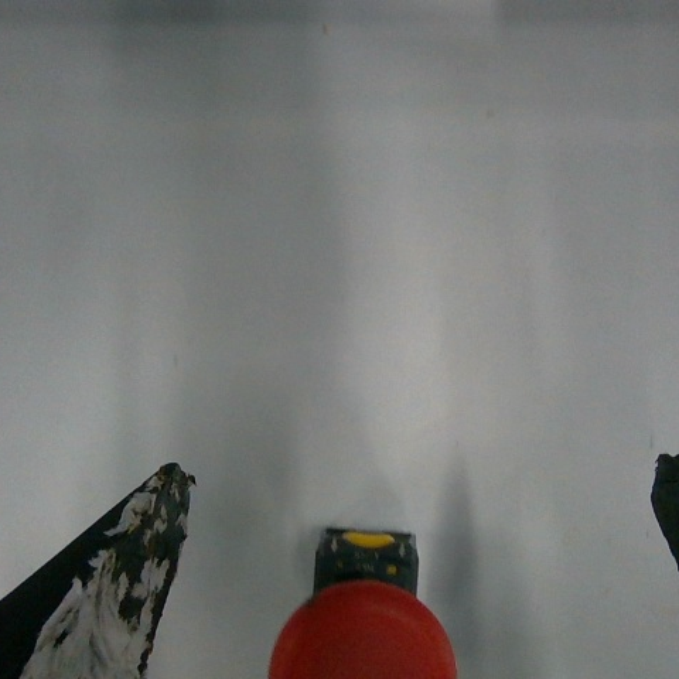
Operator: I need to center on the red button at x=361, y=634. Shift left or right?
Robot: left
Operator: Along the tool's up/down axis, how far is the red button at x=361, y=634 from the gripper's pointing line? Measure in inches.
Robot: down by 1.1
